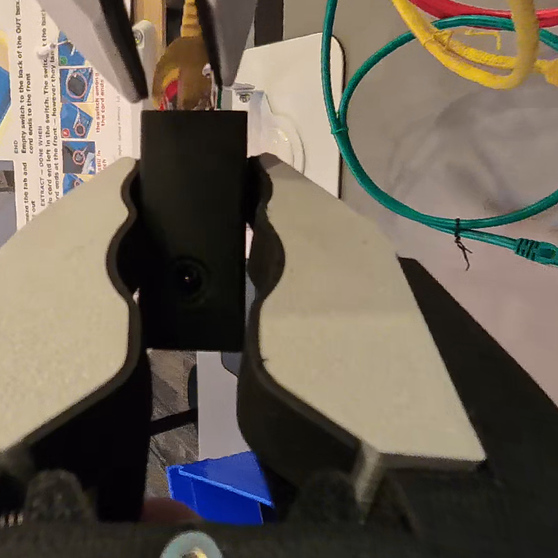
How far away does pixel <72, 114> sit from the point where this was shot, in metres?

approximately 0.382 m

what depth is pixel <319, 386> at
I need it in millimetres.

approximately 75 mm

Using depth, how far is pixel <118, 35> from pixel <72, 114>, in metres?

approximately 0.327 m

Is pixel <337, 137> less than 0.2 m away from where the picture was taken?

no

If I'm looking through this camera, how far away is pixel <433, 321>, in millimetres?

approximately 87 mm

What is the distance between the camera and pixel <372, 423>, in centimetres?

approximately 7.2 cm

